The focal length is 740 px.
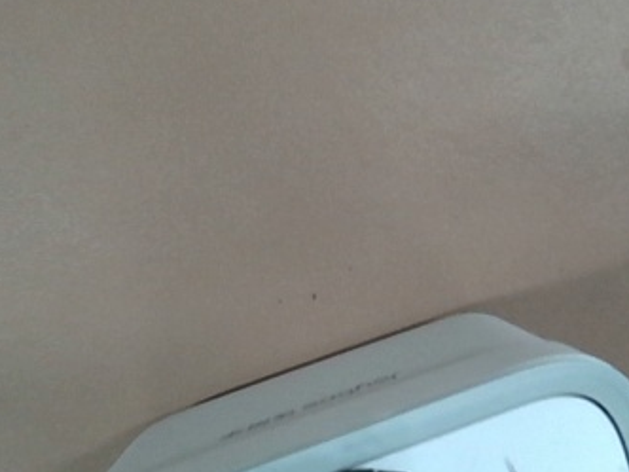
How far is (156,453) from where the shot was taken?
0.677ft

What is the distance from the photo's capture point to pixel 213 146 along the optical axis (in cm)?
26.6

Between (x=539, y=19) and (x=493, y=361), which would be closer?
(x=493, y=361)

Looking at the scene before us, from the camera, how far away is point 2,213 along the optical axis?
0.877 ft

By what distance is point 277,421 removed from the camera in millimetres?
188

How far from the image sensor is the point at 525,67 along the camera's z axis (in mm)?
265

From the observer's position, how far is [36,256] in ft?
0.879

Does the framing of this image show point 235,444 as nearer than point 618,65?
Yes

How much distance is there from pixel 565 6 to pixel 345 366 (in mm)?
154

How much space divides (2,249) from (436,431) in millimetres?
178

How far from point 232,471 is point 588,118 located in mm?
186

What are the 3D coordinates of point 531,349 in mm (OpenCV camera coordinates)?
(52, 27, 171)

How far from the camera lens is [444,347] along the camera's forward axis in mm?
212

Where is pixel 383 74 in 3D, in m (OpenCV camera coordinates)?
(0.025, -0.058, 0.265)

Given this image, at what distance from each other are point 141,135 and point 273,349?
8.8 centimetres

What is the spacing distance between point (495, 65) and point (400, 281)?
0.283 feet

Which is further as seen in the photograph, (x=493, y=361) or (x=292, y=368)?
(x=292, y=368)

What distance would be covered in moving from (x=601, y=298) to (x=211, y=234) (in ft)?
0.482

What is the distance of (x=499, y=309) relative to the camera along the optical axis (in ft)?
0.881

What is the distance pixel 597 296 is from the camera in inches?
10.56

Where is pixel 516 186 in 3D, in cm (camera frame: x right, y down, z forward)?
(7.5, -1.8, 26.7)
